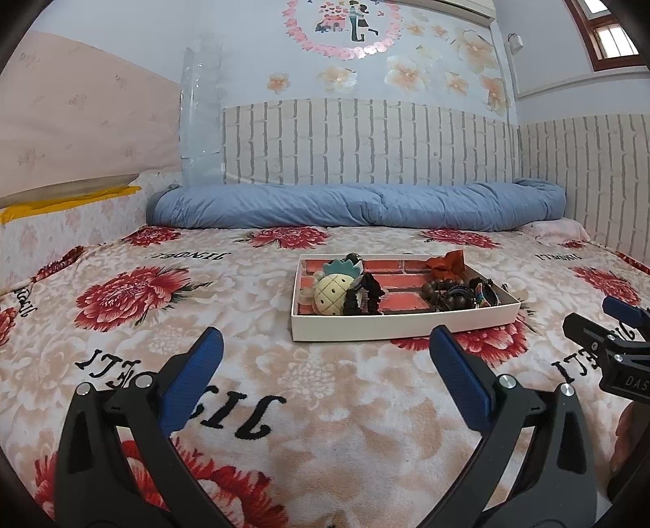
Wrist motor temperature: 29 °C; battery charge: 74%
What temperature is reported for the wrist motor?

29 °C

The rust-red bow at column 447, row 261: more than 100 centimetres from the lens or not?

no

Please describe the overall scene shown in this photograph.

The photograph shows a bed covered with a floral sheet, on which a shallow white box holds several small accessories. A folded blue quilt lies along the far side of the bed, in front of a patterned wall. Black gripper jaws with blue pads extend into the view from the lower edge and the right side.

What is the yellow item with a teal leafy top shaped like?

A pineapple

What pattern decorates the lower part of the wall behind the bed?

Vertical stripes

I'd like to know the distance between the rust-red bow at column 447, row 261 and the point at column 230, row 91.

~140.8 centimetres

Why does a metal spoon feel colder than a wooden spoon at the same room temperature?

Metal conducts heat away from the hand more quickly than wood does.

